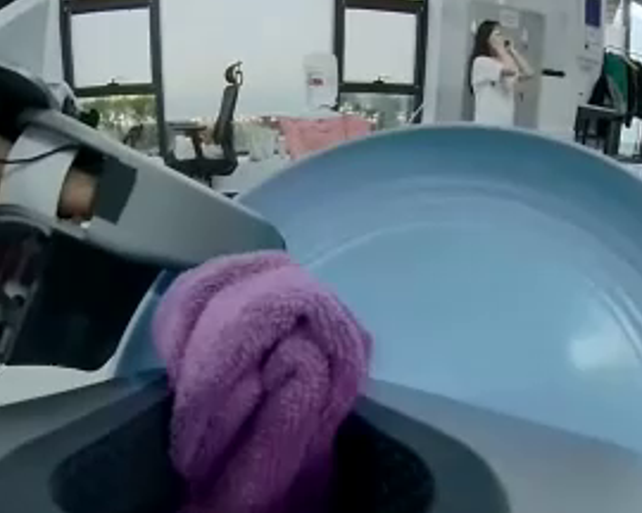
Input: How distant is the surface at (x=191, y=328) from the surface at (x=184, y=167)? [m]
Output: approximately 2.703 meters
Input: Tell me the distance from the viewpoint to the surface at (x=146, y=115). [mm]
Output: approximately 2895 millimeters
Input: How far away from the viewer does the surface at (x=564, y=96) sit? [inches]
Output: approximately 117.1 inches
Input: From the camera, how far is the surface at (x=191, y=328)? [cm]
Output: approximately 9.4 centimeters
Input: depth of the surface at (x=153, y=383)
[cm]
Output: approximately 8.7 centimeters
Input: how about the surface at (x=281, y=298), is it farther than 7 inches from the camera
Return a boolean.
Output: false
